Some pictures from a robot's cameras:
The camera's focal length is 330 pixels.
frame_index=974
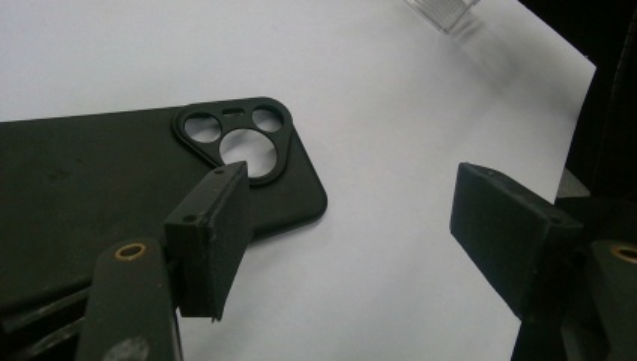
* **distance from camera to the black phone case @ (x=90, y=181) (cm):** 13.1
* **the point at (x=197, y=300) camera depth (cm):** 7.2
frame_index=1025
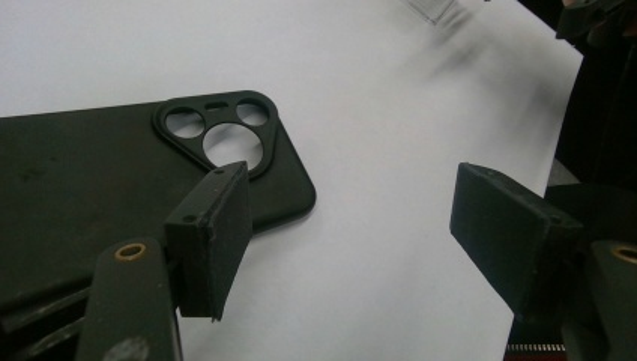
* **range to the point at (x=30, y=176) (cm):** 12.2
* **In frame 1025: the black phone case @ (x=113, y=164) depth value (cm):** 13.5
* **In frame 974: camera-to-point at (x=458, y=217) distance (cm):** 10.5
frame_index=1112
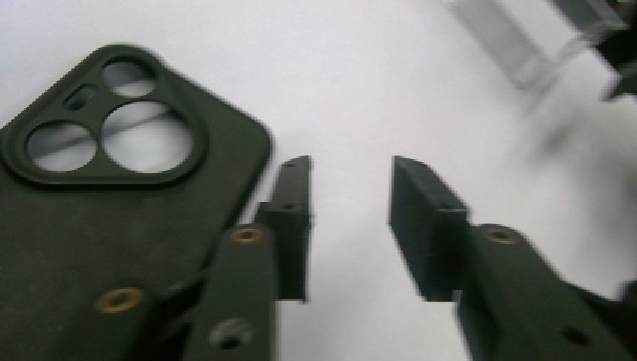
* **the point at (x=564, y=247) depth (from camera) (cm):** 22.2
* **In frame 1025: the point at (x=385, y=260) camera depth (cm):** 17.6
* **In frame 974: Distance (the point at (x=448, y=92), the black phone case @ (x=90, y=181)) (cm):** 26.7
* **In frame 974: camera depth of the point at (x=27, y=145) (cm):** 12.9
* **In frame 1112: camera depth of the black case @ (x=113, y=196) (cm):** 10.4
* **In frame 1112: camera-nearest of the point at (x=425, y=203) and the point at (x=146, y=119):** point at (x=425, y=203)
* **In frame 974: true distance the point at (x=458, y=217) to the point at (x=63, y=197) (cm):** 14.5
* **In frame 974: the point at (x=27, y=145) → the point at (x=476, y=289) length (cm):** 23.4
